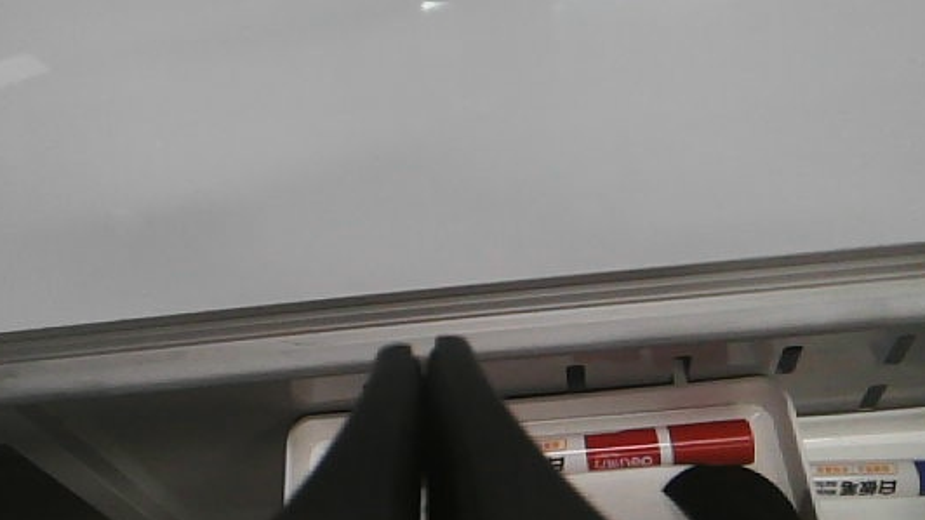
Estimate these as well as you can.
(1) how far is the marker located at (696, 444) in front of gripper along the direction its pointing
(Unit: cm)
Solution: approximately 17.6 cm
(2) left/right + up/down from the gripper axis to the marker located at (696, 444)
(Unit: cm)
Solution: 10.7 cm to the right; 14.5 cm down
